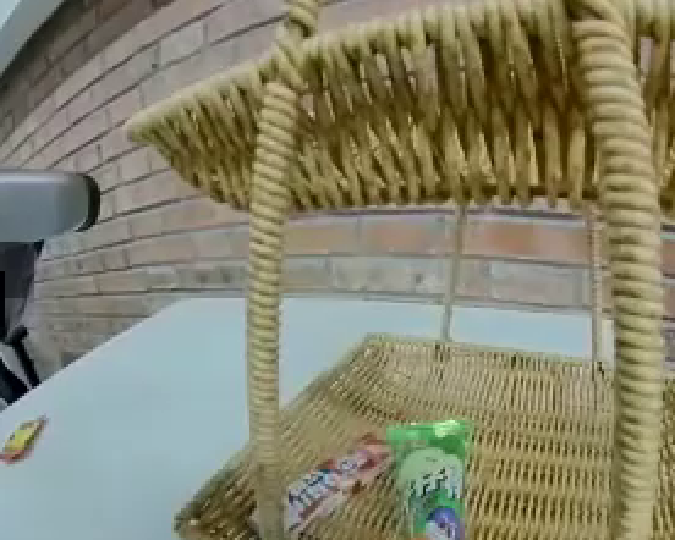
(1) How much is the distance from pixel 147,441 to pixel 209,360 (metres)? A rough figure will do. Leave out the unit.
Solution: 0.16
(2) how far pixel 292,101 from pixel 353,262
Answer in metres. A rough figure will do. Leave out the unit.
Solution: 0.51
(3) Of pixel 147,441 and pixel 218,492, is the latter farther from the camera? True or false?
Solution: False
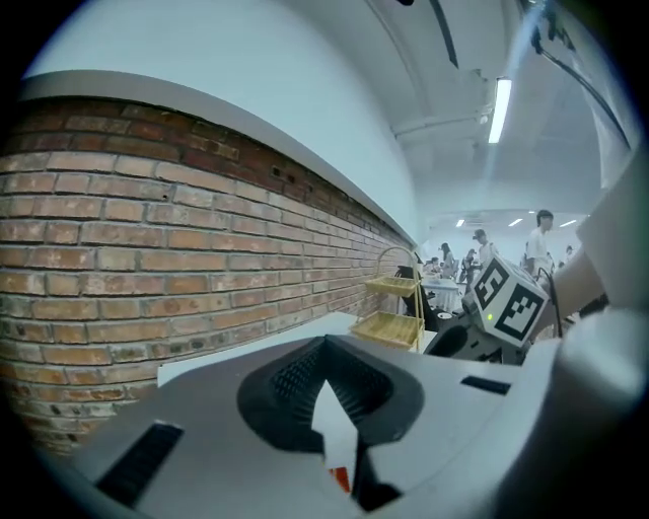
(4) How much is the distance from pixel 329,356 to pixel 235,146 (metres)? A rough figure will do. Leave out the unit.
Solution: 0.62
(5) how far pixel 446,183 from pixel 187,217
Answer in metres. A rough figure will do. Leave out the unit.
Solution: 3.97
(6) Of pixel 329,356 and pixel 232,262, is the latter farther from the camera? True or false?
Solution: True
